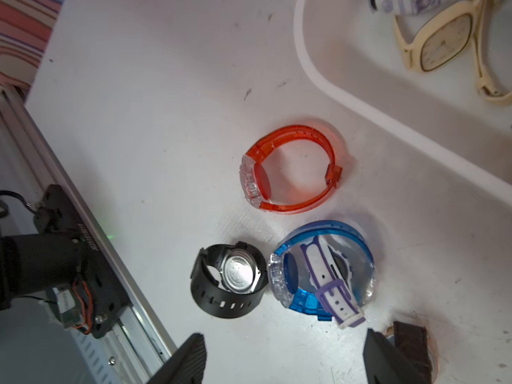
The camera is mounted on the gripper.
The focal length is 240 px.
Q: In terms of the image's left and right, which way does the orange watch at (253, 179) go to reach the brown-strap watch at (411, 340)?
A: right
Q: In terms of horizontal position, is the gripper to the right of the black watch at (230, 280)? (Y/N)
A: Y
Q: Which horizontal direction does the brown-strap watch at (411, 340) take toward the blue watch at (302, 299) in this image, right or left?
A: left
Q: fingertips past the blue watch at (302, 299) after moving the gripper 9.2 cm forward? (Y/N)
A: Y
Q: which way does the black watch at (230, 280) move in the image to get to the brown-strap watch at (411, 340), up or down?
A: down
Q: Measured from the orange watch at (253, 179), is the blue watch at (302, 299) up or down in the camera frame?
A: down
